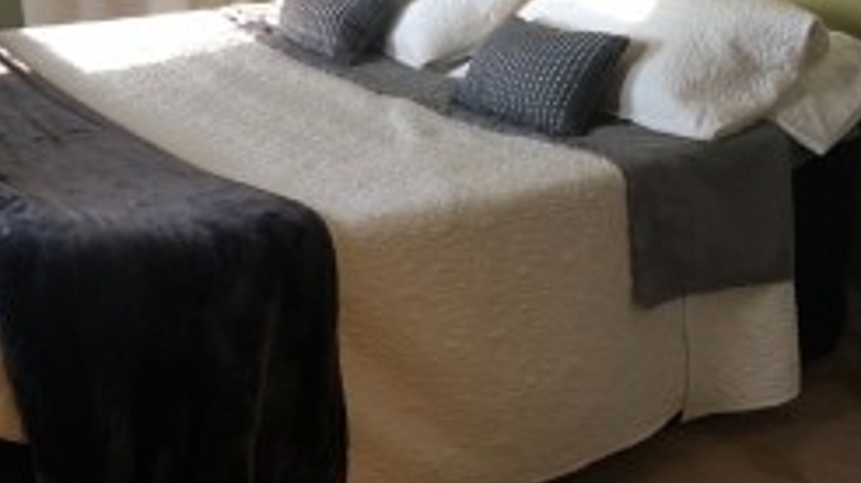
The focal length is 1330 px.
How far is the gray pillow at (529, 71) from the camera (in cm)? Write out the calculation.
Edge pixels: (467, 61), (617, 98)
True size ~ 31.0 cm
Size in the image = sqrt((617 - 467)**2 + (98 - 61)**2) = 154 px
Depth = focal length * true size / size in the image = 1330 * 31.0 / 154 = 267.7 cm
